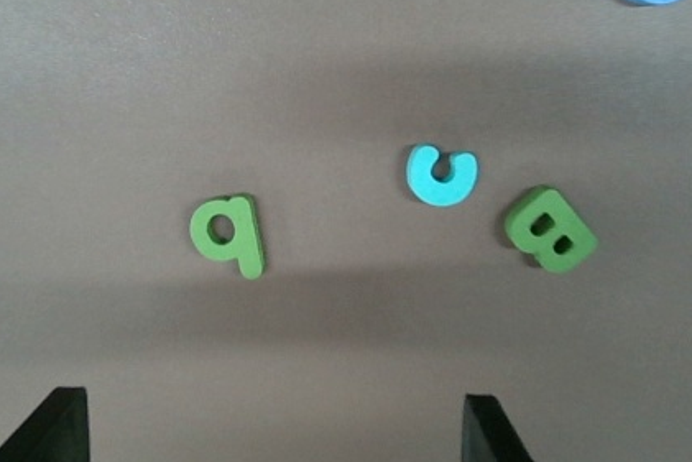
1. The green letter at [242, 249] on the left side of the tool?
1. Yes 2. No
1.
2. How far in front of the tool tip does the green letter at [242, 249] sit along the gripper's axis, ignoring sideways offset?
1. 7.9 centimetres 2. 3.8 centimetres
1.
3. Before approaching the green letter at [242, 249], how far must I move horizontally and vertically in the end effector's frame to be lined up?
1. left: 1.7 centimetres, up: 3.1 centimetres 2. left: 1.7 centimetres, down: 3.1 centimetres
1.
